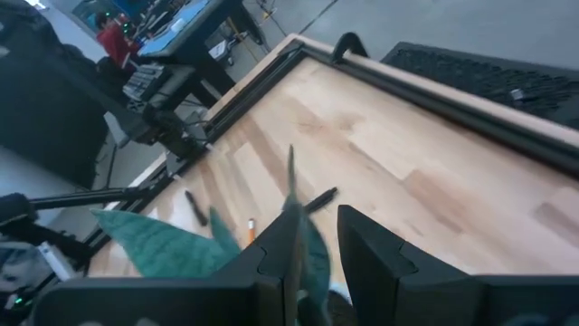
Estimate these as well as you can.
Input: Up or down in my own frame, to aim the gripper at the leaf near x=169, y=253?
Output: down
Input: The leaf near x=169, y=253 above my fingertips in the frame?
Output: no
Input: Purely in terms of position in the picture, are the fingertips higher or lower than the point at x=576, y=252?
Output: higher
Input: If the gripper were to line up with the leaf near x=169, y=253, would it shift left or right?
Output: left
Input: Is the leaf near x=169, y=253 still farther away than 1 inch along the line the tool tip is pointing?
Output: yes
